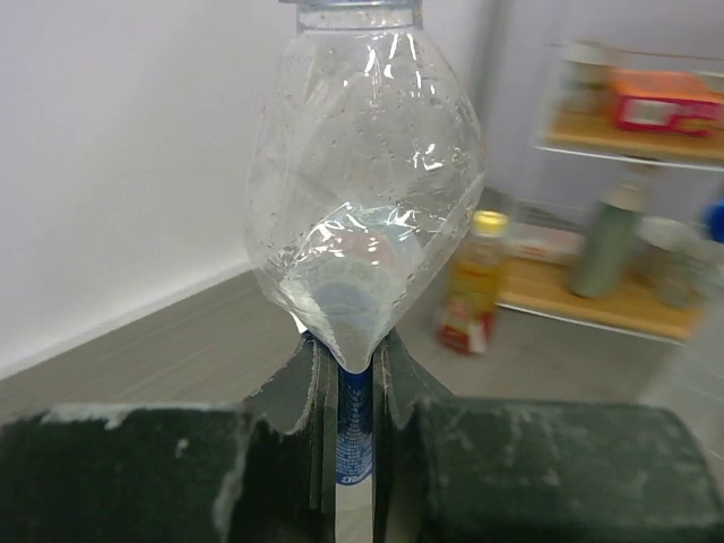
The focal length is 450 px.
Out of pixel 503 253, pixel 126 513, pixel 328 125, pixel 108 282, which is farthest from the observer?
pixel 108 282

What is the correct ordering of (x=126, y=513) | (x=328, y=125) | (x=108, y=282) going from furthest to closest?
(x=108, y=282) > (x=328, y=125) > (x=126, y=513)

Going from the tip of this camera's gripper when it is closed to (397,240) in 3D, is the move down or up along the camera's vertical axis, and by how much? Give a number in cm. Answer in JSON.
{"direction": "up", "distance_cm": 2.6}

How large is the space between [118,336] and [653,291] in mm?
764

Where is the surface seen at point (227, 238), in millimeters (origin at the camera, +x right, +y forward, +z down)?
(-211, 692, -56)

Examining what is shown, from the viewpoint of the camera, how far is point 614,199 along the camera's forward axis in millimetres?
579

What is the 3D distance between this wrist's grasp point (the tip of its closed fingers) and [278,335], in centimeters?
45.4

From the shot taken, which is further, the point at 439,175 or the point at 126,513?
the point at 439,175

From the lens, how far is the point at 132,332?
0.580 metres

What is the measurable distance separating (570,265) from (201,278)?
55.7 centimetres

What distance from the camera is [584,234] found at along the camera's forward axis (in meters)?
0.622

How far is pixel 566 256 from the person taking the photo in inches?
27.71

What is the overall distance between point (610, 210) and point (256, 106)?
50.5cm

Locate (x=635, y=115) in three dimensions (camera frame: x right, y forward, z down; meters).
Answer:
(0.324, 0.523, -0.188)

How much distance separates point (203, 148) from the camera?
602 millimetres

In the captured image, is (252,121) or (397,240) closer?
(397,240)

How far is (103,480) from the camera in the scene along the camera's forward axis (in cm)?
3.0

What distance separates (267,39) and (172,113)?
16.6 cm

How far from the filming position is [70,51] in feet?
1.504

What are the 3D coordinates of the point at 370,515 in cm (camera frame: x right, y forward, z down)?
(0.7, 40.5, 22.1)

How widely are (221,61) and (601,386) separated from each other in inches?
24.64

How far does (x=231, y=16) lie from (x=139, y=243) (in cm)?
31.8

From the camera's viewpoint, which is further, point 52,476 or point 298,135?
point 298,135

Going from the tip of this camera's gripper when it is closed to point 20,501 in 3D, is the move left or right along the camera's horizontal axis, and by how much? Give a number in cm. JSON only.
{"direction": "left", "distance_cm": 2.0}

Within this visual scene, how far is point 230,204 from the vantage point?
2.196ft

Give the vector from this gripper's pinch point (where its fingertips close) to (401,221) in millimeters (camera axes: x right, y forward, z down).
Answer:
(12, -51, -30)

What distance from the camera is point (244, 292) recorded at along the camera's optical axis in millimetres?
651
